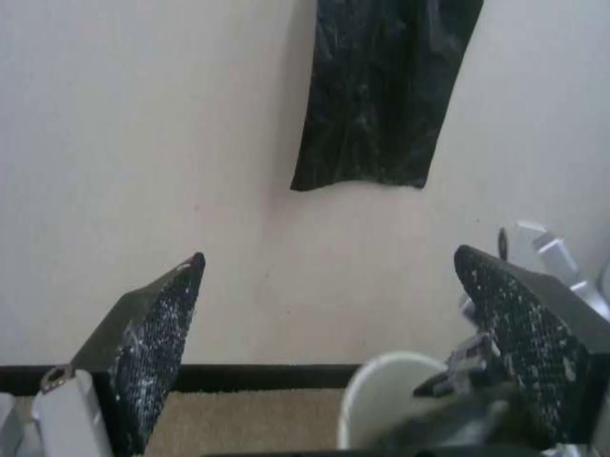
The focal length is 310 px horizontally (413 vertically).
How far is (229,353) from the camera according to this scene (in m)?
0.651

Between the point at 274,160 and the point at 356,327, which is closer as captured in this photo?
the point at 274,160

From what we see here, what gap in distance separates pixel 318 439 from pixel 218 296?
31.0 centimetres

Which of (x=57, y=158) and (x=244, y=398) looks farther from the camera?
(x=244, y=398)

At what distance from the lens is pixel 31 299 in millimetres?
493

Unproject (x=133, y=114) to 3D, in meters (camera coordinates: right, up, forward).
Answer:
(-0.232, 0.119, 0.417)

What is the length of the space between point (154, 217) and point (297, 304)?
0.296m

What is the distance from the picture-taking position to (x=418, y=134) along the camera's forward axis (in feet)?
1.729

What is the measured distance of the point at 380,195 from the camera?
1.901 ft

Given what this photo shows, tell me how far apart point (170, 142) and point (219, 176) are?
0.258 feet

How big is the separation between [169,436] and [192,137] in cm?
42.2

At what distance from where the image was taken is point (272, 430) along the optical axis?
63.9 cm

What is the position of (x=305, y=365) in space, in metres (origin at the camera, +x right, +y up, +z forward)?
(0.001, -0.230, 0.710)

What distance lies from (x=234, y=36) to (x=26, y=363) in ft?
1.849

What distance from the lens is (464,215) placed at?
2.090 feet

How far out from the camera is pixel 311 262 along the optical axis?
605 mm

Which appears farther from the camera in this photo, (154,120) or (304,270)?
(304,270)

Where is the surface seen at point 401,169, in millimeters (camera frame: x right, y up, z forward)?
(172, 82, 555)

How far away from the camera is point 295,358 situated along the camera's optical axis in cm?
69.7

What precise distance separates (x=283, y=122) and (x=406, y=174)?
239 millimetres

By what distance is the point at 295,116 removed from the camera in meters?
0.473
